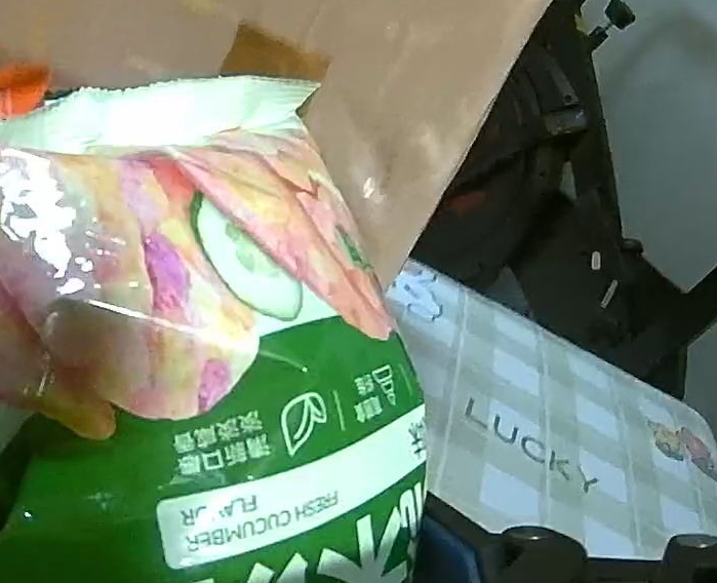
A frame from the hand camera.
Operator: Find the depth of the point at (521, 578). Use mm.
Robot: 84 millimeters
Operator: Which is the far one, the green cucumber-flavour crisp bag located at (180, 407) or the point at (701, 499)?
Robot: The point at (701, 499)
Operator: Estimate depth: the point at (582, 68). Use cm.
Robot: 127.5 centimeters
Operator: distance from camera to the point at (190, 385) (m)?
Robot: 0.086 meters
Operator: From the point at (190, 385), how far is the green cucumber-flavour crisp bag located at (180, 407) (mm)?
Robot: 3 millimeters
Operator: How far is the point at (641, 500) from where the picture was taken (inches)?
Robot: 15.0 inches
